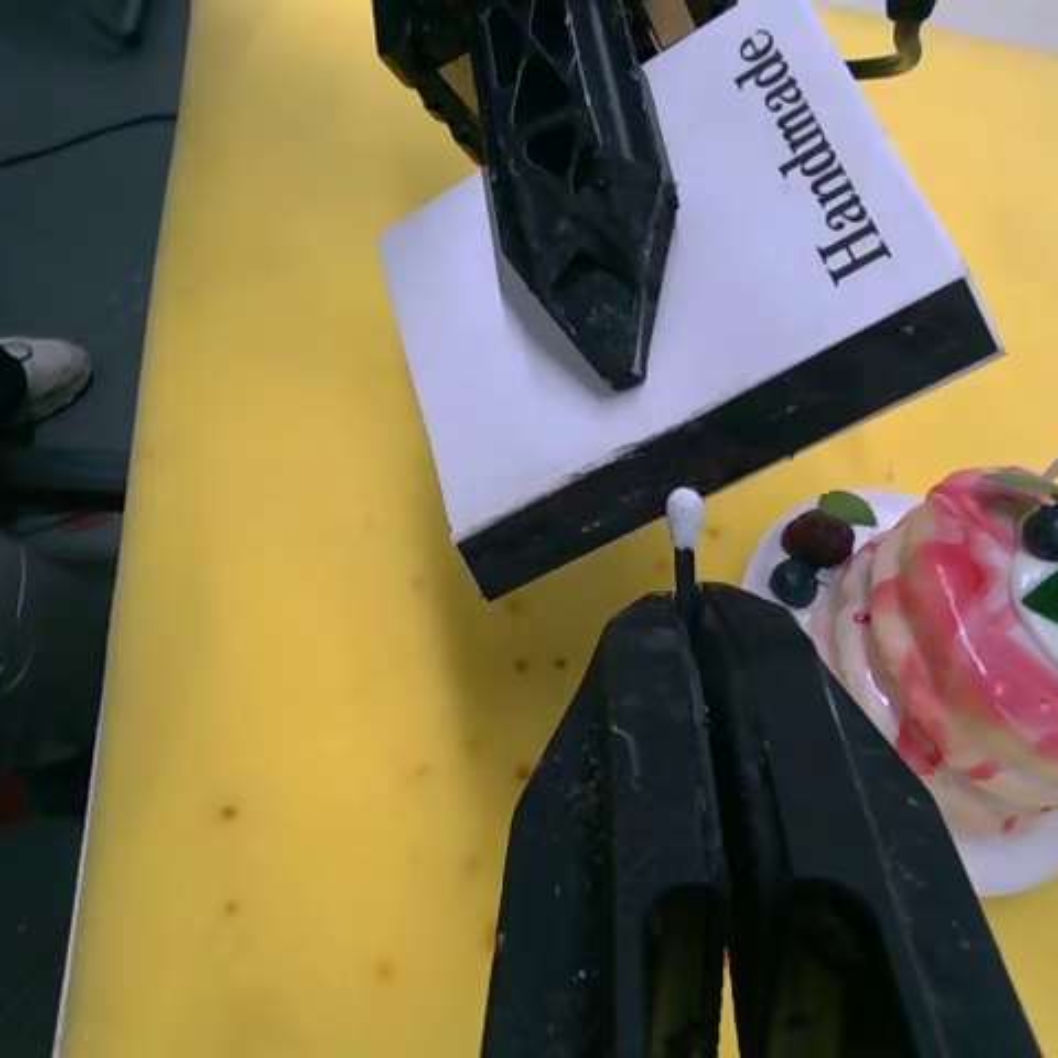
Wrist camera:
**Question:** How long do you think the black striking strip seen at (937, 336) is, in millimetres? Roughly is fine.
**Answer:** about 82 millimeters

